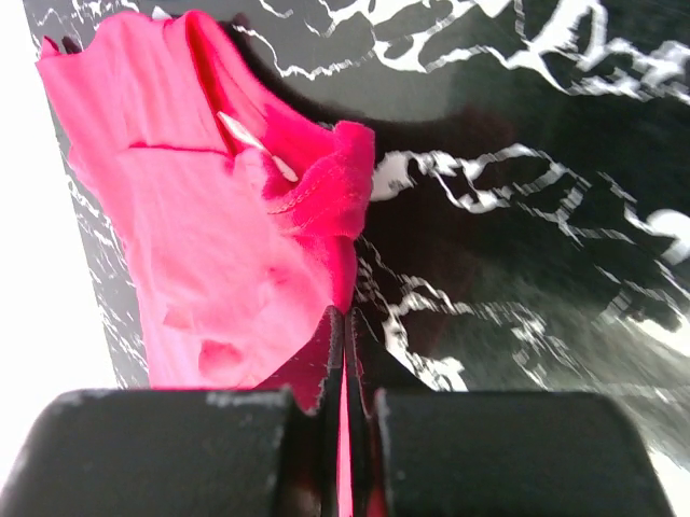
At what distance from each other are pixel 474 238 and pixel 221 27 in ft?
0.557

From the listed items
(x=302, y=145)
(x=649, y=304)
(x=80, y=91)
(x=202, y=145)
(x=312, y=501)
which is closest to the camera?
(x=312, y=501)

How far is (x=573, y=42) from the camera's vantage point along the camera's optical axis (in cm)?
11.6

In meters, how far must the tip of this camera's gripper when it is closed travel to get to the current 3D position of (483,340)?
0.061

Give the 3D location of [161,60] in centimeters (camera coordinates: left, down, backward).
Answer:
(11.0, -11.9, -24.5)

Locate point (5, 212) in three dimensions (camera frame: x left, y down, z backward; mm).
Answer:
(402, -59, -489)

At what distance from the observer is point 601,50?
0.369ft

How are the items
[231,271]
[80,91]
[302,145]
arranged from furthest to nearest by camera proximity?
[80,91] → [231,271] → [302,145]

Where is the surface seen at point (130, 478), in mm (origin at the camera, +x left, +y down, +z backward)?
(16, 16, -30)

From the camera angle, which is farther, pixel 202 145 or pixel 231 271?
pixel 231 271

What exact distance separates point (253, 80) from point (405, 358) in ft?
0.509

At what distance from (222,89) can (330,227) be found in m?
0.118

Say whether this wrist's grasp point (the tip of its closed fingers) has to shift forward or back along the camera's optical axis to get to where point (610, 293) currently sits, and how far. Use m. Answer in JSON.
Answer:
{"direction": "back", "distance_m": 0.018}

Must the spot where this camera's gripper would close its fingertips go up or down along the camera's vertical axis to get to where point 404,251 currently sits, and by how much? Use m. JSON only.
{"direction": "up", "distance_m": 0.024}

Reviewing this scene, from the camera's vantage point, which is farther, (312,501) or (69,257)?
(69,257)

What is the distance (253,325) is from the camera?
0.272 m

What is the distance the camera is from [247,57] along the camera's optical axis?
21.1 centimetres

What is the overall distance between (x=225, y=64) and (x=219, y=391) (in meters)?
0.218

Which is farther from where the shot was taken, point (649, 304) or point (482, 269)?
point (482, 269)

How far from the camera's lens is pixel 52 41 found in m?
0.386

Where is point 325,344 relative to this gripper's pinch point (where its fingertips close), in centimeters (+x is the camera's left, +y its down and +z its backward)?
(0.4, 0.1, 4.3)

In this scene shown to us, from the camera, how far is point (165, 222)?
0.305 metres

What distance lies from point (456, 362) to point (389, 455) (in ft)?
0.527

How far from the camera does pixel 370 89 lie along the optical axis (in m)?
0.168

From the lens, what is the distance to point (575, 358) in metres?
0.147

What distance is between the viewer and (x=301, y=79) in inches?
7.54

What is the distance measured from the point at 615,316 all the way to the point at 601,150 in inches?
2.06
